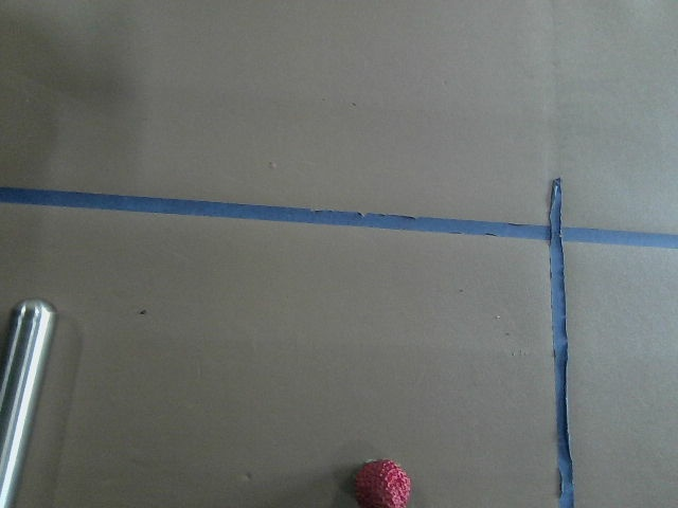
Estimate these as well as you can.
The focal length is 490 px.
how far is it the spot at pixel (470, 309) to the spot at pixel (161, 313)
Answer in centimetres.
Around 19.3 centimetres, point to point.

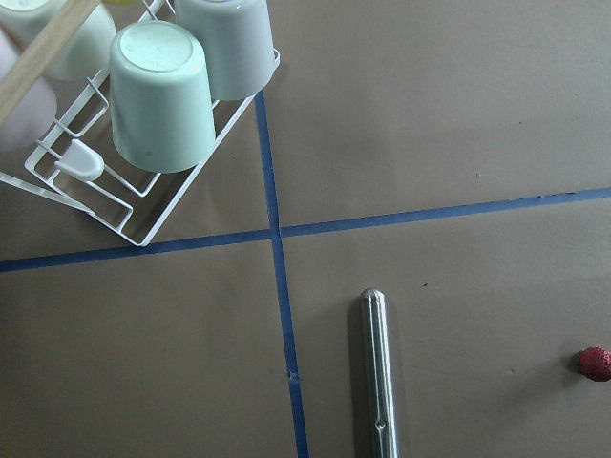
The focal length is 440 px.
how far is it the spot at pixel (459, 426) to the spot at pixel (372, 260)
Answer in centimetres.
Around 17.3 centimetres, point to point.

